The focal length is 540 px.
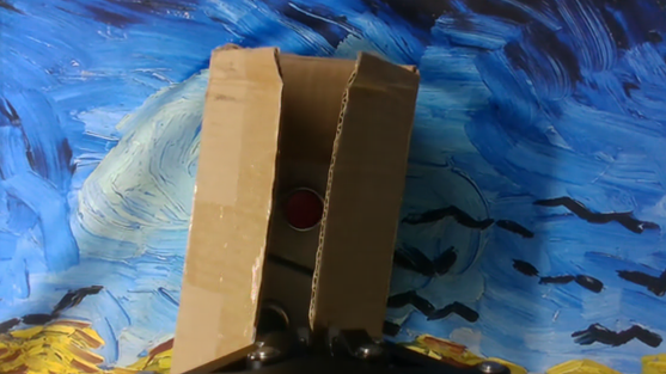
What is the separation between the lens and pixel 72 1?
0.416 metres

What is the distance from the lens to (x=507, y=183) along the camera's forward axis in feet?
1.365

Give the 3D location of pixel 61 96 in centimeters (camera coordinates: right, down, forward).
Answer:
(-21.1, -7.0, 41.9)

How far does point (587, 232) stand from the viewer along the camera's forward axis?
0.418 metres

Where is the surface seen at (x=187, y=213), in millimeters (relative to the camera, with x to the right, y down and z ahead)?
(-112, 20, 415)

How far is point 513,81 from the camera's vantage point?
412 mm

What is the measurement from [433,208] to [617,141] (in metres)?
0.147

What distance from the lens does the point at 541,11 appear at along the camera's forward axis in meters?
0.410

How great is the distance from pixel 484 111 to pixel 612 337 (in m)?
0.201

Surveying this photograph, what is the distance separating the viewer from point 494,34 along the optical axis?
0.411 metres

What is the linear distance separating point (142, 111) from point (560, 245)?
1.104 feet

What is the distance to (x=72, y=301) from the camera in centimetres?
42.1

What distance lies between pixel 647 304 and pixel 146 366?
392mm

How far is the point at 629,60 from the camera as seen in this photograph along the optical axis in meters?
0.412

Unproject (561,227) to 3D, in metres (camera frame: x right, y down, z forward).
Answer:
(0.175, 0.031, 0.418)

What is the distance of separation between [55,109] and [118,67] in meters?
0.060

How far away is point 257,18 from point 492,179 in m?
0.218

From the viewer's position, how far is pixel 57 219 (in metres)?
0.419
